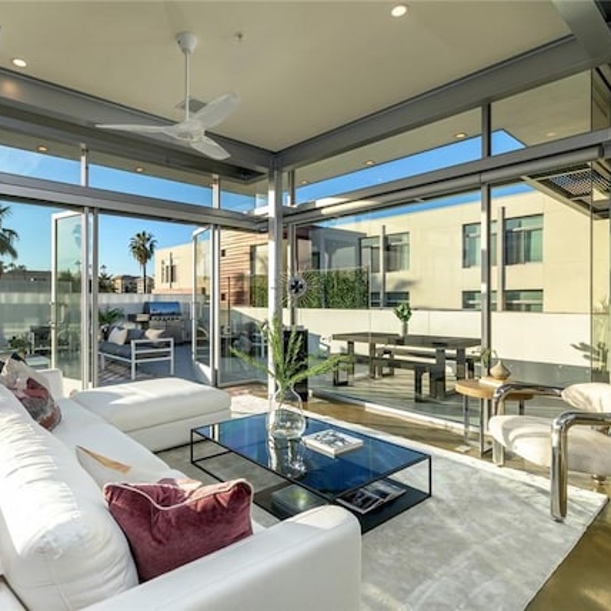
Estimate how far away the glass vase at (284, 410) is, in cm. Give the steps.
Opposite edges: (286, 387), (286, 439)
Real size ≈ 35.8 cm
Apparent size = 439 − 387 = 52 px
Focal length ≈ 430 px
Depth = focal length × real size / apparent size = 430 × 35.8 / 52 = 296.0 cm
